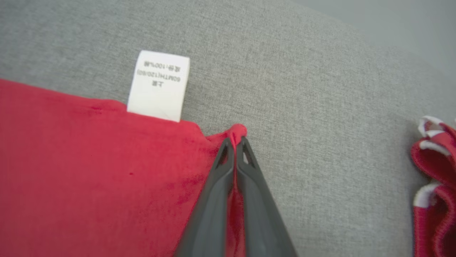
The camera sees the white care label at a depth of 8.6 centimetres.
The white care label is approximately 2.6 centimetres in width.
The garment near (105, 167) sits 8.4 centimetres from the camera.
